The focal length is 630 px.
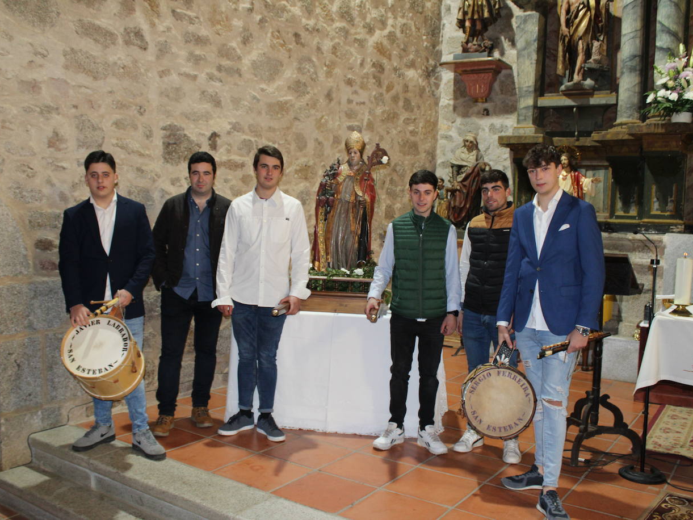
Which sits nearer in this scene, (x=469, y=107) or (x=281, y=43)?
(x=281, y=43)

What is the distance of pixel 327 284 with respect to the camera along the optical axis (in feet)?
13.6

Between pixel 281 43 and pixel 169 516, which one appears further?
pixel 281 43

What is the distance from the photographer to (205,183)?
3.83 meters

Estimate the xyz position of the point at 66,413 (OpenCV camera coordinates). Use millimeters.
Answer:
(-1750, 960, 3928)

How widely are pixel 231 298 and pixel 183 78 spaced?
1.84m

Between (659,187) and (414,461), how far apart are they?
386 centimetres

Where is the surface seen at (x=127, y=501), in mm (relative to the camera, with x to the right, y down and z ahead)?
(-1131, 1249, 3254)

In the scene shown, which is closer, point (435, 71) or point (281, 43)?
point (281, 43)

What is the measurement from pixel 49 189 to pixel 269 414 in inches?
74.7

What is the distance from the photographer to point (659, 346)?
3.34 m

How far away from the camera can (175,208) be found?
3.84 m

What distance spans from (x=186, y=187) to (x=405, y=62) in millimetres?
3569

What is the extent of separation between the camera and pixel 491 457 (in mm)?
3643

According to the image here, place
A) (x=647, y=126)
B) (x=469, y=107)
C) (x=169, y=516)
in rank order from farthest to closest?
(x=469, y=107) > (x=647, y=126) > (x=169, y=516)

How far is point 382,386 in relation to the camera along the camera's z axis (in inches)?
155

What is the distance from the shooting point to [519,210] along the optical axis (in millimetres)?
3113

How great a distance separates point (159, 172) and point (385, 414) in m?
2.29

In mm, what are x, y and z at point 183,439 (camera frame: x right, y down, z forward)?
(-982, 1083, 3795)

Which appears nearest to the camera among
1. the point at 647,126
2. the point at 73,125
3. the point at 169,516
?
the point at 169,516

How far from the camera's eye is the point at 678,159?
572 cm

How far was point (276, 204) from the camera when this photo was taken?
3.78 meters

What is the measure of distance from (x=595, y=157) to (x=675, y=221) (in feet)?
3.49
